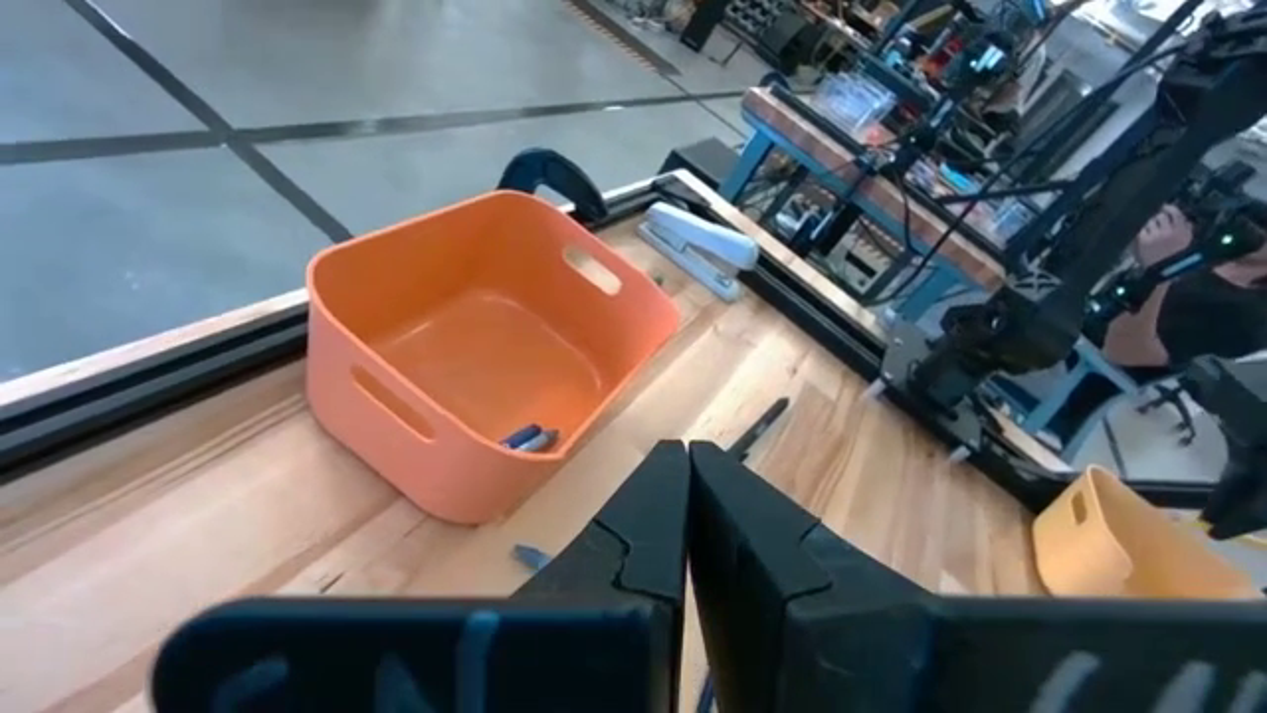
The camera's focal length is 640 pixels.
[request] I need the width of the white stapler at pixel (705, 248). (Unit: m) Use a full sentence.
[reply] A grasp on the white stapler at pixel (705, 248) requires a jaw opening of about 0.053 meters.
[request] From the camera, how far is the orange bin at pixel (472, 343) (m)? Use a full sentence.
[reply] Seen from the camera, the orange bin at pixel (472, 343) lies at a depth of 0.415 meters.
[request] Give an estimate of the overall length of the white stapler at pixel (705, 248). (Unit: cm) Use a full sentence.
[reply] Measured along its longest side, the white stapler at pixel (705, 248) is about 10.9 centimeters.
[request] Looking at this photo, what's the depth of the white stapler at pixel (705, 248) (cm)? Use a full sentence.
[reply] The z-distance from the camera to the white stapler at pixel (705, 248) is 64.3 centimeters.
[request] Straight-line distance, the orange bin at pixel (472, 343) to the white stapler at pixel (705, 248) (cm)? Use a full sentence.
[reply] The direct distance between the orange bin at pixel (472, 343) and the white stapler at pixel (705, 248) works out to 30.5 centimeters.
